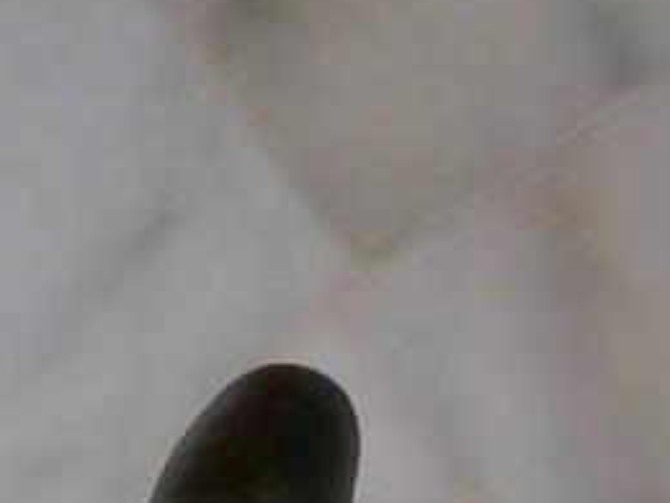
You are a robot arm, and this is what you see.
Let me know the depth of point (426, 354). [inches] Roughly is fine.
25in from the camera.
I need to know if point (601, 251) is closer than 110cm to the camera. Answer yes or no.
yes
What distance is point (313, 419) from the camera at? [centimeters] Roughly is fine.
About 10cm from the camera.
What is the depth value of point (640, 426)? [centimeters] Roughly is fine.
Somewhere near 60cm.
